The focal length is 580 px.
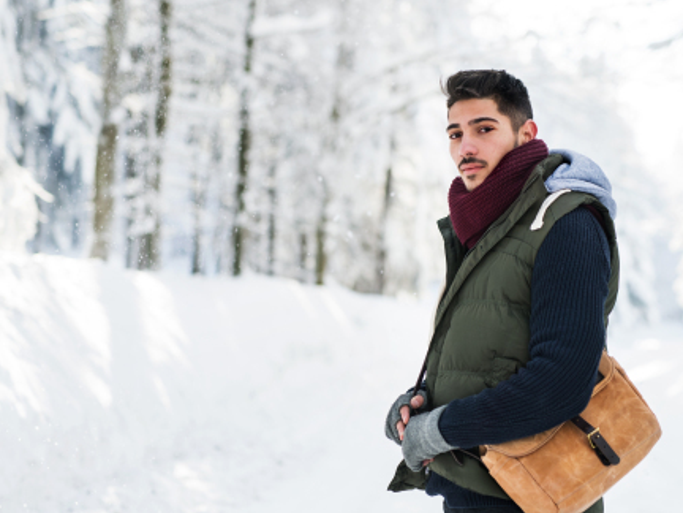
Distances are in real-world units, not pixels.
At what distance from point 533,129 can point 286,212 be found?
601 inches

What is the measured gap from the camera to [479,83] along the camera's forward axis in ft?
5.97

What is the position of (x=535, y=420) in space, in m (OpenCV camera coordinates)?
(0.50, 0.42, 1.49)

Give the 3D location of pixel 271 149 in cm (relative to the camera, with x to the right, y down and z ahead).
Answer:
(-228, -348, 1907)

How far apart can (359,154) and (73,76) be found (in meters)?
8.90

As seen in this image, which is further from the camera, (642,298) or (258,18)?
(642,298)

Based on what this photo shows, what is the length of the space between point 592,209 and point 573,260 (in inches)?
8.5

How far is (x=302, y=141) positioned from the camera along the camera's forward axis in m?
16.0

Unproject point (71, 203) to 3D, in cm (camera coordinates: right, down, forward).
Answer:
(-997, -197, 2214)

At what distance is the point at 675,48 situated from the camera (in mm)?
7119

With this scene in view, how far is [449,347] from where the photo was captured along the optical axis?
5.90ft

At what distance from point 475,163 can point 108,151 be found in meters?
8.19

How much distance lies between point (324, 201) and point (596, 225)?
474 inches

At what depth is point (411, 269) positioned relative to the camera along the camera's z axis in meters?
22.7

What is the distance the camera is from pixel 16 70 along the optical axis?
33.0ft

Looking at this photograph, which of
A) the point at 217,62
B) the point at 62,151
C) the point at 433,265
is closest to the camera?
the point at 217,62

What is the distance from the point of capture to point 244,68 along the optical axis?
12.0 metres

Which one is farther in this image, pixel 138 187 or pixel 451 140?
pixel 138 187

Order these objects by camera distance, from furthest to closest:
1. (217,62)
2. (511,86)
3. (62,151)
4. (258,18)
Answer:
(62,151), (217,62), (258,18), (511,86)

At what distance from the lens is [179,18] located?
11.3 m

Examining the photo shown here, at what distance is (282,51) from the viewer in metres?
13.5

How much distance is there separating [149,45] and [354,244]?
35.5 ft
